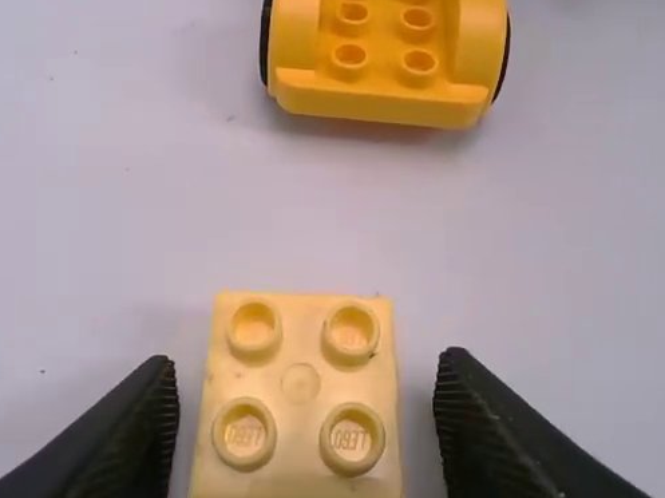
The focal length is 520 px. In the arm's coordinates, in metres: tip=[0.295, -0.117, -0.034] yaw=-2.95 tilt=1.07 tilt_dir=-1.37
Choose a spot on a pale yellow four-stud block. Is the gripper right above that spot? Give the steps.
Pale yellow four-stud block: at (301, 380)
Spot straight below the gripper: (307, 382)
Gap right in the picture ≈ -0.001 m
Gap up in the picture ≈ -0.004 m
Picture right, in the arm's axes = (cos(yaw), sin(yaw)) = (cos(-2.95), sin(-2.95)) = (-0.982, -0.190)
Picture up, in the arm's axes = (-sin(yaw), cos(yaw)) = (0.190, -0.982)
Move = gap right * picture right + gap up * picture up = -0.001 * (-0.982, -0.190) + (-0.004) * (0.190, -0.982) = (0.000, 0.004) m
Goal = tip + move = (0.295, -0.117) + (0.000, 0.004) = (0.295, -0.113) m
Length of the move = sqrt(0.000^2 + 0.004^2) = 0.004 m
Lined up (within 0.02 m)? 0.004 < 0.02, so yes
